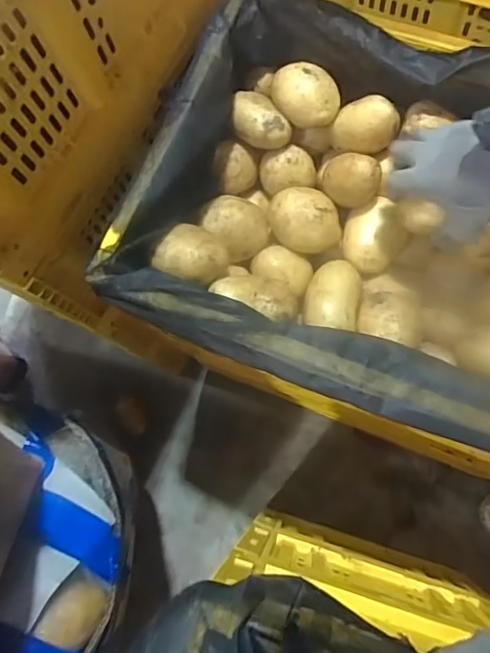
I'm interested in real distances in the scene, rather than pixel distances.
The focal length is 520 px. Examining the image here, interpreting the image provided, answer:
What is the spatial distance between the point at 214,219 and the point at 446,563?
795 millimetres

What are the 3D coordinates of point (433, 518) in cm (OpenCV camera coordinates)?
(36.0, 36.0, 99.6)

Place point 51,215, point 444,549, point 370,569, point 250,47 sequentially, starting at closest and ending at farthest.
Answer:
point 51,215 → point 250,47 → point 370,569 → point 444,549

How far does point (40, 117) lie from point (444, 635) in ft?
2.156

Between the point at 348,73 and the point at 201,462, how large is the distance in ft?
2.623

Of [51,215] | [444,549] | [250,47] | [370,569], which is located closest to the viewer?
[51,215]

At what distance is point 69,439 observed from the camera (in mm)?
688

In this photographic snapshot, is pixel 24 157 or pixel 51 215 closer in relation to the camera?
pixel 24 157

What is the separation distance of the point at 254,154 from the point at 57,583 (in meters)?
0.532

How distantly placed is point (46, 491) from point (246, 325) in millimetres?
348

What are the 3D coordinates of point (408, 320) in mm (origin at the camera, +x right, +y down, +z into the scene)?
(184, -8, 566)

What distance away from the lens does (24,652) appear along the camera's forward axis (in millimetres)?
596

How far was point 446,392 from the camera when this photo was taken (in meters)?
0.453

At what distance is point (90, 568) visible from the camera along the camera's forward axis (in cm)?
62.4

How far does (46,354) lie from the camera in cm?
120.0

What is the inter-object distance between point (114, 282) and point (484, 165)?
1.186ft

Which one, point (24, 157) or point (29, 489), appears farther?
point (29, 489)

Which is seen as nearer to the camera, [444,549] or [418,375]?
[418,375]

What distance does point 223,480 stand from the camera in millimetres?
1104

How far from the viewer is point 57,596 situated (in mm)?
606

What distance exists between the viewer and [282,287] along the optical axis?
590 mm

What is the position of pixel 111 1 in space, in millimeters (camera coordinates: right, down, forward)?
(-124, -303, 463)

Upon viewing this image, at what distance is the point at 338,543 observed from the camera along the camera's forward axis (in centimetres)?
96.1
